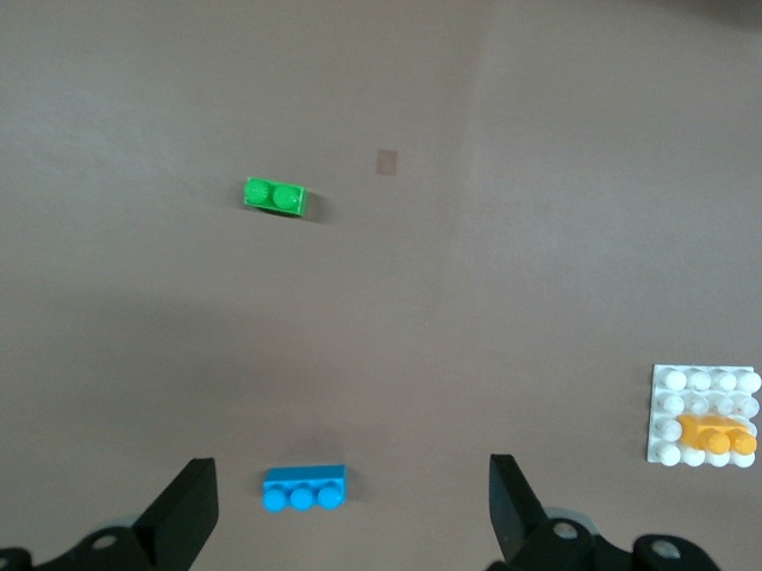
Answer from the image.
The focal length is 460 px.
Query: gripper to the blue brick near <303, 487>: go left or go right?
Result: left
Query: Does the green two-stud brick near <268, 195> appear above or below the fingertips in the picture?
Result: above
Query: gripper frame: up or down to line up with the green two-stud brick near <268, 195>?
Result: up
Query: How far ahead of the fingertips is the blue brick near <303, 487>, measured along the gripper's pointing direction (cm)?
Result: 36.5 centimetres
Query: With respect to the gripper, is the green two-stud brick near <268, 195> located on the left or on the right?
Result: left
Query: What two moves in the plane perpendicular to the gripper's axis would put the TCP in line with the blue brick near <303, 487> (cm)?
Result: 8.7 centimetres left / 20.4 centimetres down
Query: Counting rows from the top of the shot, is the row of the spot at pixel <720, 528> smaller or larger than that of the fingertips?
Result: larger
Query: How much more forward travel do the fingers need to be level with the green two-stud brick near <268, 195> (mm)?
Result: 355 millimetres
